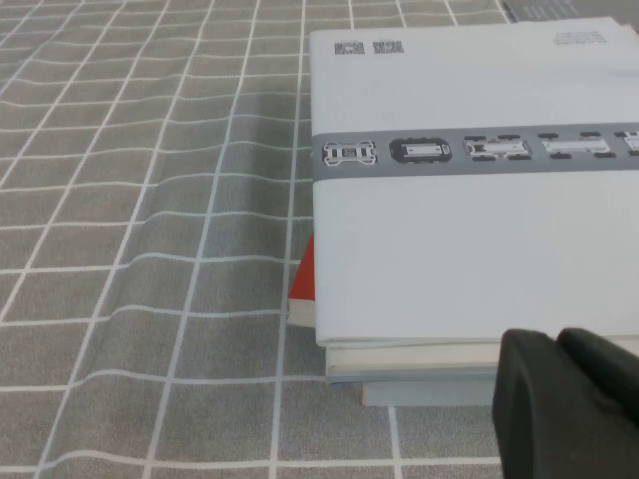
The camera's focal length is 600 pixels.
> Let me know whether the point at <231, 169> is farther from the camera than 24 centimetres.
Yes.
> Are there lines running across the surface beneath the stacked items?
Yes, pale lines cross the surface in a grid pattern.
> is the point at <88, 82> more distant from the lens than the point at <17, 355>
Yes.
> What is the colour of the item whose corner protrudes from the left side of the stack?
Red
> Would the spot seen at <469, 200> be more than 20 centimetres from the camera in this shot?
Yes.
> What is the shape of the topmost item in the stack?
The topmost item is rectangular.
> Tell me how far into the scene the point at <39, 209> sits, measured from the camera. (Unit: centimeters)
Maybe 38.1 centimetres.
